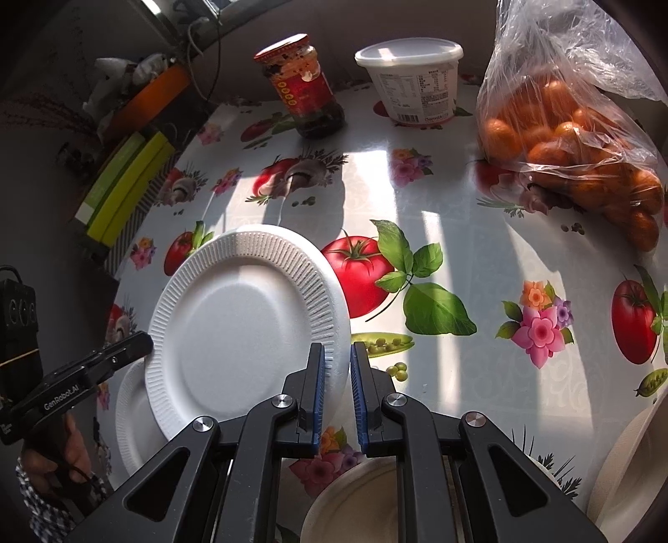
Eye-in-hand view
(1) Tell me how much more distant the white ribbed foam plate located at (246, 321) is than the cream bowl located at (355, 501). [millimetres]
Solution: 68 millimetres
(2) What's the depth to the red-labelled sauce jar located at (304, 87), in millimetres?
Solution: 221 millimetres
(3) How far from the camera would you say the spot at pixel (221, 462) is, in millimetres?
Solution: 60 millimetres
